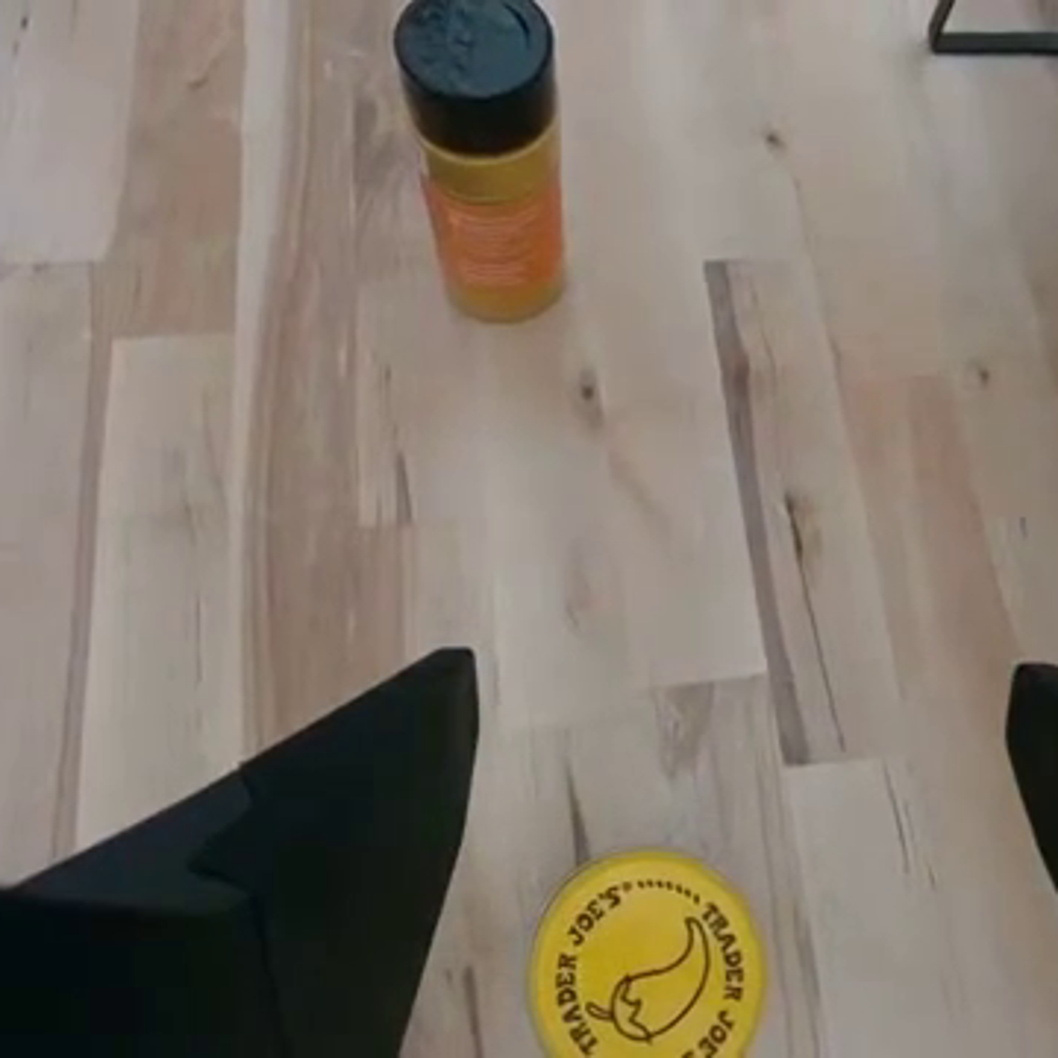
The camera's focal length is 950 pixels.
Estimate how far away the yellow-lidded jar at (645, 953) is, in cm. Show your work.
Physical span ≈ 4.7 cm
Endpoints: (530, 953), (762, 953)
Apparent span = 762 − 530 = 232 px
Distance from the camera = focal length × physical span / apparent span = 950 × 4.7 / 232 = 19.2 cm
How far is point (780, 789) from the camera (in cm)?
31.3
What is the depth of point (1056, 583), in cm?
34.5
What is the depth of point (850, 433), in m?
0.358
